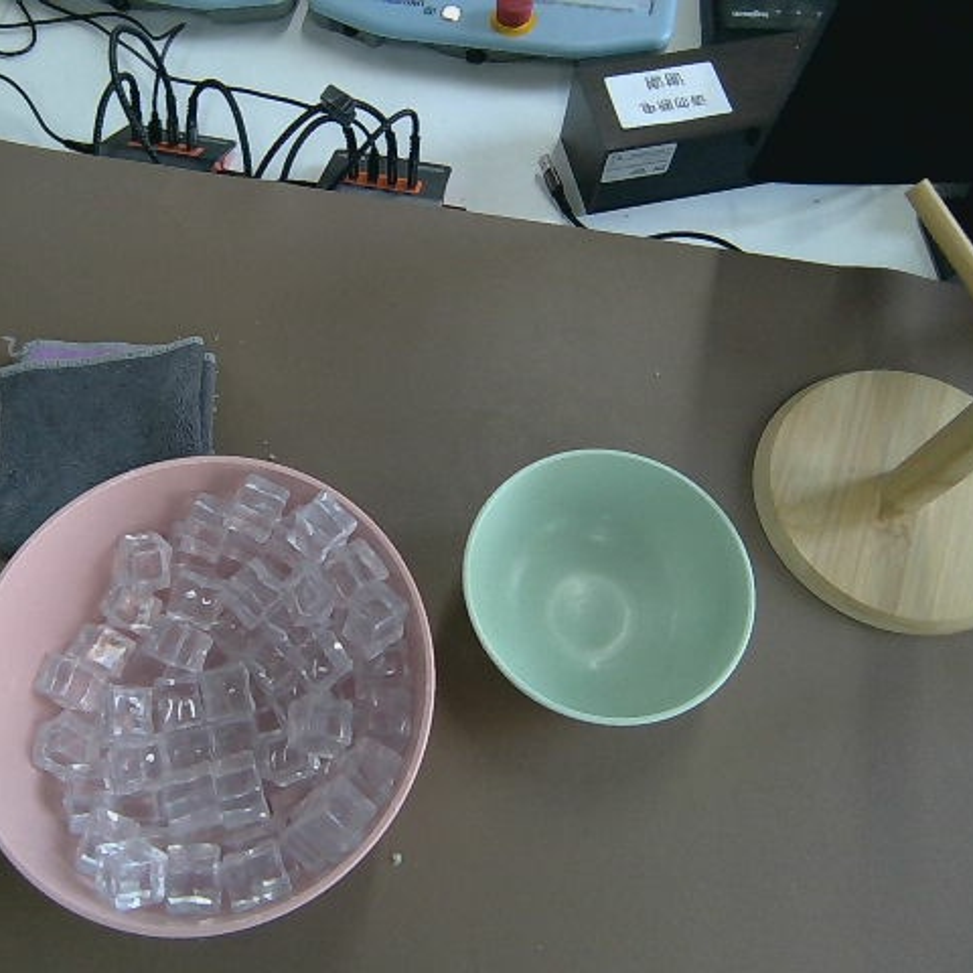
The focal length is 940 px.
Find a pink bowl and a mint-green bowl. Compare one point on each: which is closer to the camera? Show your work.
Pink bowl: pixel (49, 588), depth ≈ 43.3 cm
Mint-green bowl: pixel (607, 576), depth ≈ 48.5 cm
Depths: 43.3 < 48.5
Closer to the camera: pink bowl
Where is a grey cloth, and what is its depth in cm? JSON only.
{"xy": [84, 414], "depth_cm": 53.9}
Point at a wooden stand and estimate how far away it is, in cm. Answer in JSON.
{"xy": [876, 477], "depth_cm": 50.2}
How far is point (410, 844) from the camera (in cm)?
45.1
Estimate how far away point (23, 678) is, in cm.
42.8
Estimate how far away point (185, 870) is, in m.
0.382
